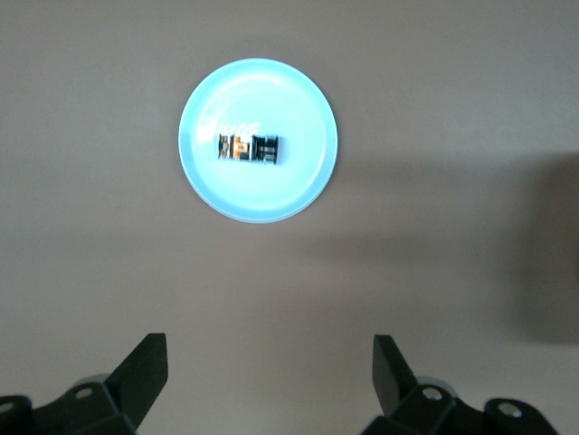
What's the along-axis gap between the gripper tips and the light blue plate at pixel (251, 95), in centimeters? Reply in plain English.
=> 25.8 centimeters.
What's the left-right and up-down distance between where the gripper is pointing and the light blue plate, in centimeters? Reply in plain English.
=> Translate 3.7 centimeters left and 18.6 centimeters up.
